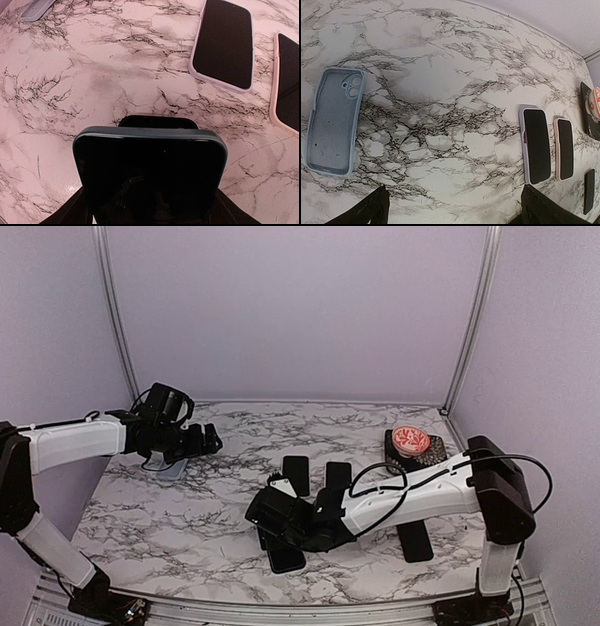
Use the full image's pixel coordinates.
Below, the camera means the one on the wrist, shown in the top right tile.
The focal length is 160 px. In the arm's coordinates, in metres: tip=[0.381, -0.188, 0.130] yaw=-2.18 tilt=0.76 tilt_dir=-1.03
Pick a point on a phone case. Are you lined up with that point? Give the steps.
Phone case: at (334, 121)
Going straight down, the gripper lands at: (423, 174)
Error right in the picture ≈ -0.132 m
Error up in the picture ≈ 0.067 m
Picture right, in the arm's axes = (cos(yaw), sin(yaw)) = (cos(-2.18), sin(-2.18)) = (-0.572, -0.820)
Picture up, in the arm's axes = (-sin(yaw), cos(yaw)) = (0.820, -0.572)
Move = error right · picture right + error up · picture up = -0.132 · (-0.572, -0.820) + 0.067 · (0.820, -0.572) = (0.130, 0.070) m
New position = tip + move = (0.381, -0.188) + (0.130, 0.070) = (0.511, -0.118) m
Length of the move = √(0.130² + 0.070²) = 0.148 m
Lined up (within 0.02 m)? 0.148 ≥ 0.02, so no
